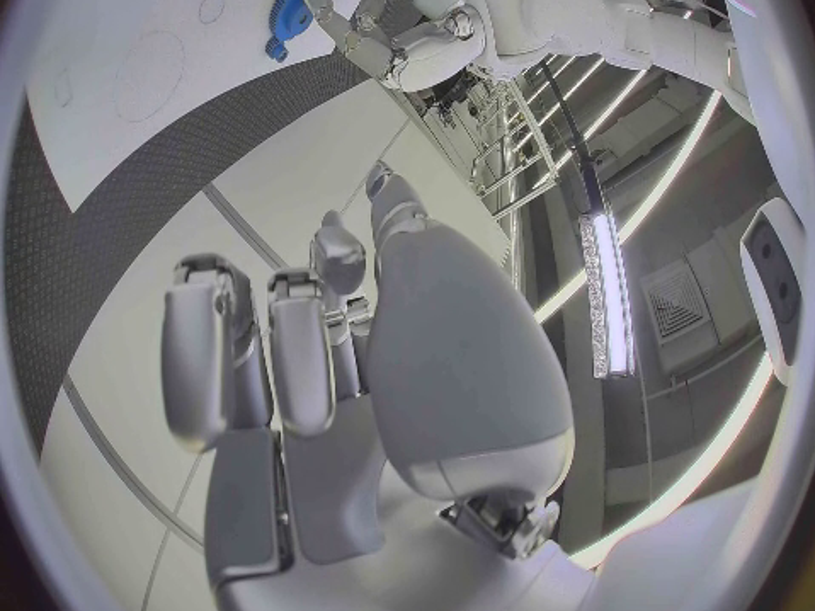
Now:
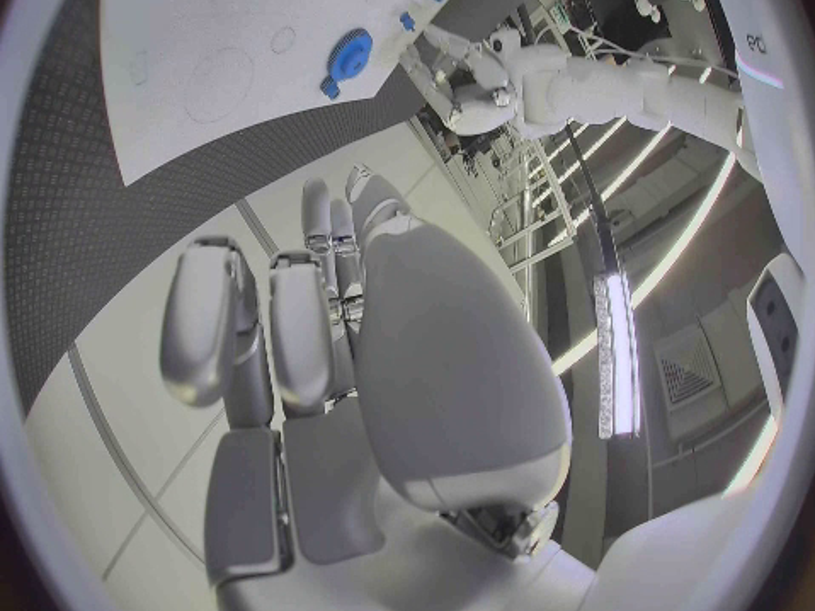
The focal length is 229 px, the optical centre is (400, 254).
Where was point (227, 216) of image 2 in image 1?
[195, 208]
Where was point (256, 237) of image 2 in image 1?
[230, 224]
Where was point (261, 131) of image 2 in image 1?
[206, 113]
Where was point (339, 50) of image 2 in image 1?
[280, 5]
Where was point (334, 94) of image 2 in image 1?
[282, 56]
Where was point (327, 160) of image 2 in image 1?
[296, 131]
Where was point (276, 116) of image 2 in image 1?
[220, 93]
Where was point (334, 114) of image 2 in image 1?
[288, 79]
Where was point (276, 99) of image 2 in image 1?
[217, 74]
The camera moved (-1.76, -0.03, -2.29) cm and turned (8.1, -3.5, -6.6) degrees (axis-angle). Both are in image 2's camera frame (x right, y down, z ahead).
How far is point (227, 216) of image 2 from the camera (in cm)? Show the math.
In image 1: (195, 208)
Lens distortion: too large to triangulate
Estimated depth ≈ 80.9 cm
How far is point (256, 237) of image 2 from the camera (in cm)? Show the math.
In image 1: (230, 224)
Lens distortion: too large to triangulate
Estimated depth ≈ 89.3 cm
